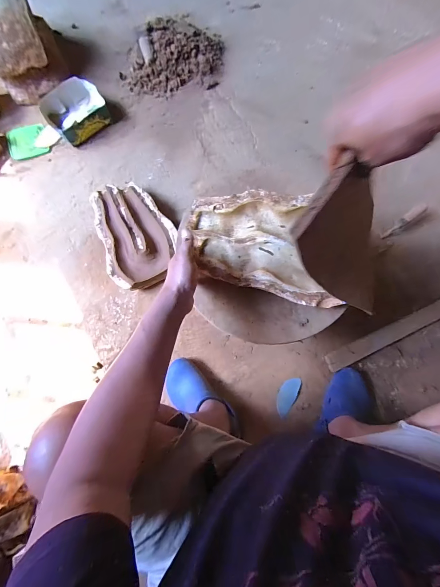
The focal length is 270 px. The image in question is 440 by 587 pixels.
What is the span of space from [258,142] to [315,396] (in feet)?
2.87

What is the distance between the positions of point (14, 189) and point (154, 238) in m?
0.55

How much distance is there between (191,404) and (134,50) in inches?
50.36

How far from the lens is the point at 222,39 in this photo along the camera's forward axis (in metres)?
1.06

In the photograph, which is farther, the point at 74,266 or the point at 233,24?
the point at 233,24

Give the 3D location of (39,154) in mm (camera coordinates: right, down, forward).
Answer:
(-644, -495, 962)

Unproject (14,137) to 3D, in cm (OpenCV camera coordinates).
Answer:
(-72.9, -55.3, 95.4)

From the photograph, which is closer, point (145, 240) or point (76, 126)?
point (145, 240)

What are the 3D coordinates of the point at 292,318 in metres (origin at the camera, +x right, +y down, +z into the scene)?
(0.149, 0.050, 0.551)

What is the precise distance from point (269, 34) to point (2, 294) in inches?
53.56

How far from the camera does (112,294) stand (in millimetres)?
848

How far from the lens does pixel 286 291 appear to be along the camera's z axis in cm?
50.9

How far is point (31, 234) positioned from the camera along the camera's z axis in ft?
2.90

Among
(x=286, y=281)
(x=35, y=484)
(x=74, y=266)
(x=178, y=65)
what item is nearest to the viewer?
(x=35, y=484)

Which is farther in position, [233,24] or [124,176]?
[233,24]

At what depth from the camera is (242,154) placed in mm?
958

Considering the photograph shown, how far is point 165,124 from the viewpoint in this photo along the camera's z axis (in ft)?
3.23

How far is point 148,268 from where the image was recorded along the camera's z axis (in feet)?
2.63

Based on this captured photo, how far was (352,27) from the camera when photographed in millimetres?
1032

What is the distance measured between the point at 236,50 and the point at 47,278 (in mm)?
1102

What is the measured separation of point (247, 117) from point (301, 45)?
0.38 m

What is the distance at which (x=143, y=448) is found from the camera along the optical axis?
0.33 meters

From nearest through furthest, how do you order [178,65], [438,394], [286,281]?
1. [286,281]
2. [438,394]
3. [178,65]
